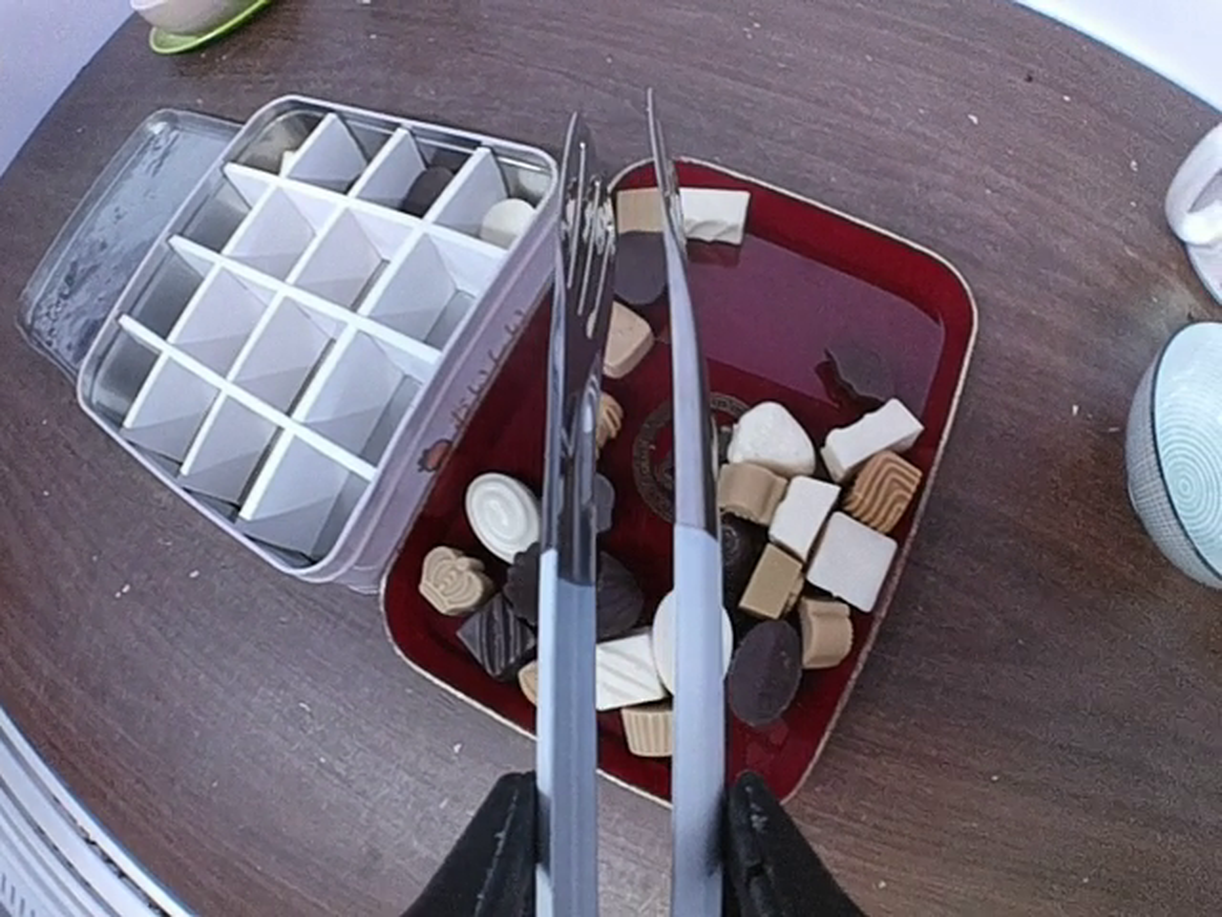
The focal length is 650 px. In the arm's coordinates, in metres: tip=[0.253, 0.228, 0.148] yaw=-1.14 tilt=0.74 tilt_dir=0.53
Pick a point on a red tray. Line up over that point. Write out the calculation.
Red tray: pixel (816, 277)
Going straight down, the gripper lands at: (662, 727)
Error right in the picture ≈ 0.072 m
Error up in the picture ≈ 0.177 m
Picture right, in the arm's axes = (cos(yaw), sin(yaw)) = (cos(-1.14), sin(-1.14)) = (0.418, -0.909)
Picture up, in the arm's axes = (-sin(yaw), cos(yaw)) = (0.909, 0.418)
Move = error right * picture right + error up * picture up = 0.072 * (0.418, -0.909) + 0.177 * (0.909, 0.418) = (0.191, 0.009) m
New position = tip + move = (0.253, 0.228) + (0.191, 0.009) = (0.444, 0.237) m
Length of the move = sqrt(0.191^2 + 0.009^2) = 0.191 m
Already lined up (within 0.02 m)? 0.191 >= 0.02, so no
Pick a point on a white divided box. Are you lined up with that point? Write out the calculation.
White divided box: pixel (277, 348)
Going straight down, the gripper lands at: (662, 727)
Error right in the picture ≈ -0.152 m
Error up in the picture ≈ 0.140 m
Picture right, in the arm's axes = (cos(yaw), sin(yaw)) = (cos(-1.14), sin(-1.14)) = (0.418, -0.909)
Picture up, in the arm's axes = (-sin(yaw), cos(yaw)) = (0.909, 0.418)
Move = error right * picture right + error up * picture up = -0.152 * (0.418, -0.909) + 0.140 * (0.909, 0.418) = (0.064, 0.197) m
New position = tip + move = (0.253, 0.228) + (0.064, 0.197) = (0.317, 0.425) m
Length of the move = sqrt(0.064^2 + 0.197^2) = 0.207 m
Lined up (within 0.02 m)? 0.207 >= 0.02, so no
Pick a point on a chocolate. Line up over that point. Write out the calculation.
Chocolate: pixel (766, 667)
Going straight down, the gripper lands at: (662, 727)
Error right in the picture ≈ 0.035 m
Error up in the picture ≈ 0.019 m
Picture right, in the arm's axes = (cos(yaw), sin(yaw)) = (cos(-1.14), sin(-1.14)) = (0.418, -0.909)
Picture up, in the arm's axes = (-sin(yaw), cos(yaw)) = (0.909, 0.418)
Move = error right * picture right + error up * picture up = 0.035 * (0.418, -0.909) + 0.019 * (0.909, 0.418) = (0.032, -0.024) m
New position = tip + move = (0.253, 0.228) + (0.032, -0.024) = (0.285, 0.204) m
Length of the move = sqrt(0.032^2 + (-0.024)^2) = 0.040 m
Already lined up (within 0.02 m)? 0.040 >= 0.02, so no
